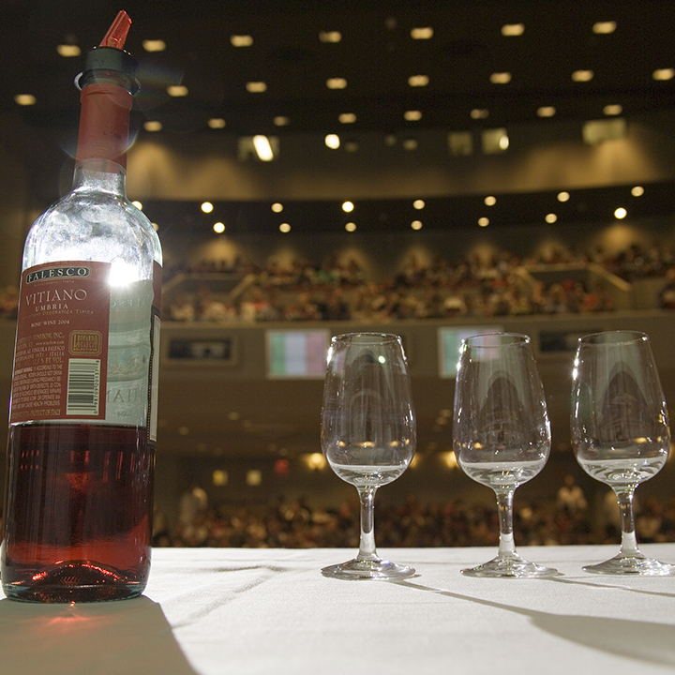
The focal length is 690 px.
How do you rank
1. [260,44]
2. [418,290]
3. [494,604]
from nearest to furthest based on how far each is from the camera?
[494,604]
[260,44]
[418,290]

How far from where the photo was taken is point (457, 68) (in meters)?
9.59

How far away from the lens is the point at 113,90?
0.71 m

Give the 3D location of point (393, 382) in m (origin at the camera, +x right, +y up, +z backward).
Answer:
(0.07, -0.06, -0.85)

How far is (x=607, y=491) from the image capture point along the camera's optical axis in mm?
12125

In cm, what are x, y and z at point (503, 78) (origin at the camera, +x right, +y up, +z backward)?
(237, 369, -987)

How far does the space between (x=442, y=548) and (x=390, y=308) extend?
8.37 meters

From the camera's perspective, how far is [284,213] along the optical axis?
39.6 feet

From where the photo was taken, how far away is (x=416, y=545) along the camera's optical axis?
24.7ft

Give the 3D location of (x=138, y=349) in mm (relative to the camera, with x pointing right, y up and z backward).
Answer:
(-189, -11, -658)

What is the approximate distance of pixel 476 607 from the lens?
1.81ft

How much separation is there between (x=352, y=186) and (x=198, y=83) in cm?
307

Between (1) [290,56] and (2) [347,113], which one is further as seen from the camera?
(2) [347,113]

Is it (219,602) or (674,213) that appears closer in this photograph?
(219,602)

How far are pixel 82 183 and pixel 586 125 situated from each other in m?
12.1

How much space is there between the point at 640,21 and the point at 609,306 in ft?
11.6

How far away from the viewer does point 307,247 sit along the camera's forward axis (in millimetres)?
12766

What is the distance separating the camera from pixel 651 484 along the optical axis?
41.0 ft

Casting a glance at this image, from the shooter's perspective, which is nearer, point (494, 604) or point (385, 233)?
point (494, 604)

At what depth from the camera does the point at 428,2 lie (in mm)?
8258

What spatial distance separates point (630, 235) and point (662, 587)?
1254cm

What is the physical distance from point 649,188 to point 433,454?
6.45 metres

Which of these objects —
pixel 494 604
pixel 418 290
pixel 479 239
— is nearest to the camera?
pixel 494 604
